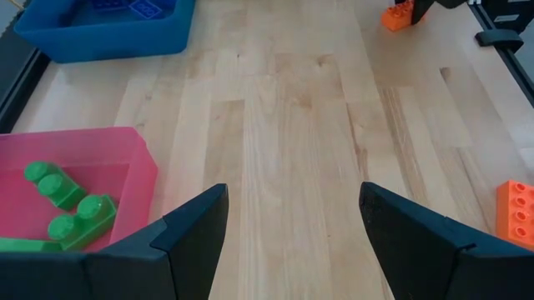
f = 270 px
**In a left-to-right scan of the image, is the green block seen at (x=75, y=229) met before or after the midpoint?**
before

**Does nudging the green block seen at (x=75, y=229) toward the left edge of the picture mean closing in on the small orange studded plastic brick seen at (x=514, y=192) sideways?**
no

**If you had to nudge the small orange studded plastic brick seen at (x=514, y=192) out of the gripper's reach, which direction, right or left, in the camera frame would you nudge it?**
right

